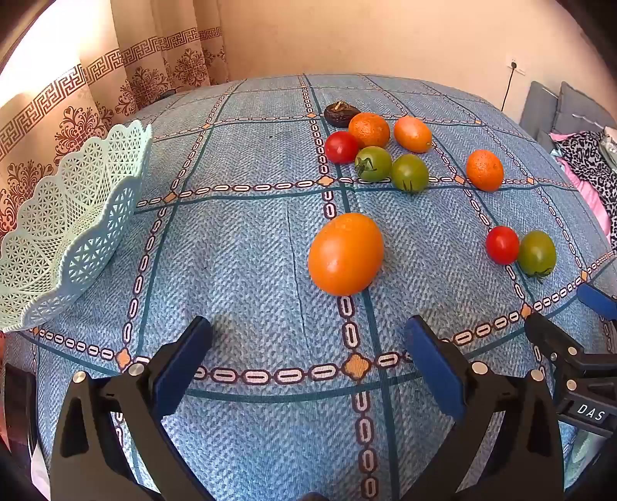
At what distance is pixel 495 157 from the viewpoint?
151 millimetres

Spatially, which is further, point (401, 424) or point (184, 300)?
point (184, 300)

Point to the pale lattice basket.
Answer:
(77, 215)

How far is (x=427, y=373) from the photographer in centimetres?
7.8

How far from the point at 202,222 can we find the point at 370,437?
0.161m

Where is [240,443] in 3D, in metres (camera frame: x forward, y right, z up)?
(0.079, -0.030, -0.087)

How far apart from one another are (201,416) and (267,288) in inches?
3.04

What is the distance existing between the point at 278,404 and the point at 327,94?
1.185ft

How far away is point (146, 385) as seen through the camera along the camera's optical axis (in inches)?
2.20

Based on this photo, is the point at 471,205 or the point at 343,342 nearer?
the point at 343,342

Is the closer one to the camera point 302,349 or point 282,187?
point 302,349

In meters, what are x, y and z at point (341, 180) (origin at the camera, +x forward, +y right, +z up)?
(0.172, 0.027, 0.054)

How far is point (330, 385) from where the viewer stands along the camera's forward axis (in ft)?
0.314

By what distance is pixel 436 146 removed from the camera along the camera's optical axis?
0.687ft

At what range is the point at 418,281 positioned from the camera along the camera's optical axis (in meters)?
0.124

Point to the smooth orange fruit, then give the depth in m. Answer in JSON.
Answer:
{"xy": [346, 254], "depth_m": 0.102}

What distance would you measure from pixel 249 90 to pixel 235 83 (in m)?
0.106

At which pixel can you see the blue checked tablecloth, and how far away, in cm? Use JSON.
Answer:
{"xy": [239, 246], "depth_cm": 14.0}

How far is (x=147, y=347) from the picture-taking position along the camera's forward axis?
10.1cm

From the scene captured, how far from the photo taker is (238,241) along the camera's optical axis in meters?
0.143
